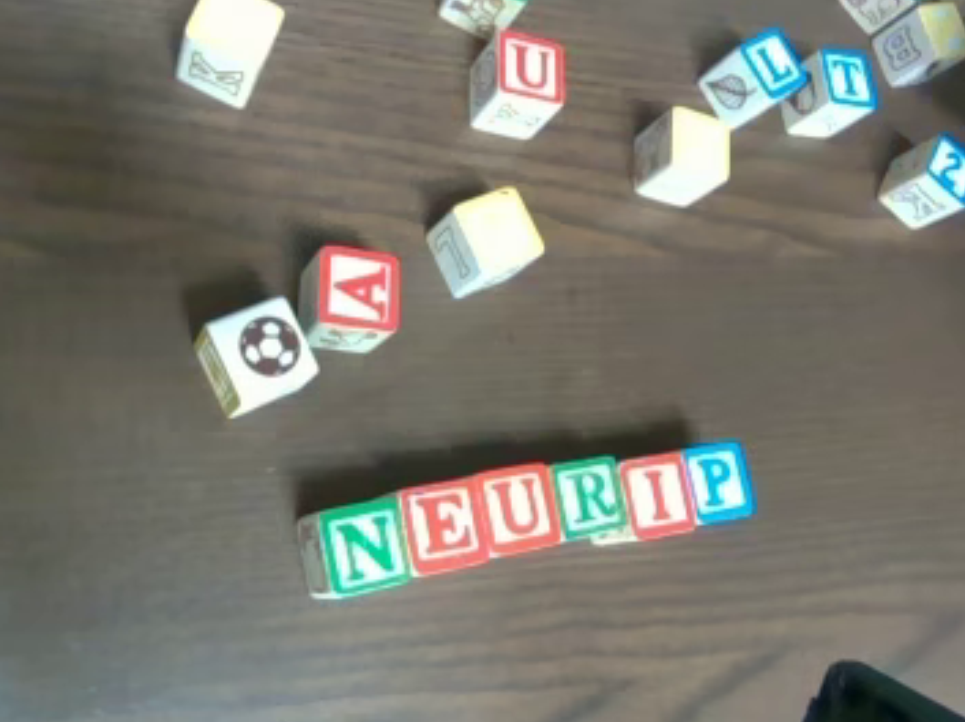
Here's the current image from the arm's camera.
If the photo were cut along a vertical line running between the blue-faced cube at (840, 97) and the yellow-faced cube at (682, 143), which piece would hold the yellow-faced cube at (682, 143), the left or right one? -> left
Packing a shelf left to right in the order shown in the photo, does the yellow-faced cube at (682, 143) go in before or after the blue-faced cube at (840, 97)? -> before
